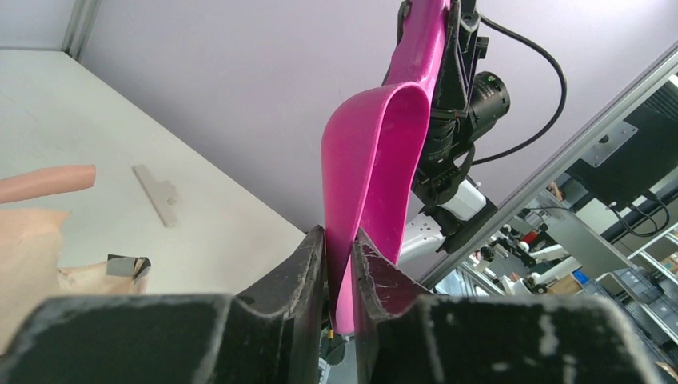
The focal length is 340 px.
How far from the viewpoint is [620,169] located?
2.423 ft

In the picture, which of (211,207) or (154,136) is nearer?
(211,207)

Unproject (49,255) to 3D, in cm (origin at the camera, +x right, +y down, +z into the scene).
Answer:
(-17.3, 3.7, 20.3)

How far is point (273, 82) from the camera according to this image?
30.21 inches

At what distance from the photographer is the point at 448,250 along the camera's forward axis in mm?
623

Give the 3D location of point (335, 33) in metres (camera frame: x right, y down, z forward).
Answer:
(-0.011, -0.332, 0.709)

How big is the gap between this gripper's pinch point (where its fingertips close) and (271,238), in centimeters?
59.9

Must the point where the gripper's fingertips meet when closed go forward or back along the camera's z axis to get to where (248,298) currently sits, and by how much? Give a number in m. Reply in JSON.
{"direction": "back", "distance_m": 0.074}

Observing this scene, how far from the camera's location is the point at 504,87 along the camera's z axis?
0.359 metres

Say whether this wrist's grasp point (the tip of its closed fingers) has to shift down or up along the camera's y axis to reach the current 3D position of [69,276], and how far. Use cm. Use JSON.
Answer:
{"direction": "down", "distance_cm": 4.9}

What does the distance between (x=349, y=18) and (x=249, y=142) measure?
359 mm

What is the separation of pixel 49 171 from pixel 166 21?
721 mm

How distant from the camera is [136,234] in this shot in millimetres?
526

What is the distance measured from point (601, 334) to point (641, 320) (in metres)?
4.893

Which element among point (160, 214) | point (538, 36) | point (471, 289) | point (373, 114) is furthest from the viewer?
point (471, 289)

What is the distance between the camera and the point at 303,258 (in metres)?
0.106

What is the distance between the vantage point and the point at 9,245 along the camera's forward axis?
18.0cm

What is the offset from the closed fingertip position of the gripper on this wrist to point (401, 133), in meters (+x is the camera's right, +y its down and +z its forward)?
(0.034, -0.050, 0.036)

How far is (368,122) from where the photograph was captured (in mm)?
142

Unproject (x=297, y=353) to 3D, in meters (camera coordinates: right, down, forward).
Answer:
(-0.008, 0.028, 0.060)

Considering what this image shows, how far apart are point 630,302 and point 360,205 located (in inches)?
193.21

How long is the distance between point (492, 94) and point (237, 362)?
380 mm

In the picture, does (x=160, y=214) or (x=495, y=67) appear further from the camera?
(x=495, y=67)

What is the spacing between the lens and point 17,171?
48.4 cm

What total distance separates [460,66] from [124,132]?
680 millimetres

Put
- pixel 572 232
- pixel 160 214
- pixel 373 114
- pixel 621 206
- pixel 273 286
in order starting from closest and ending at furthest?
pixel 273 286
pixel 373 114
pixel 160 214
pixel 621 206
pixel 572 232

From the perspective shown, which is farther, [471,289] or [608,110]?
[471,289]
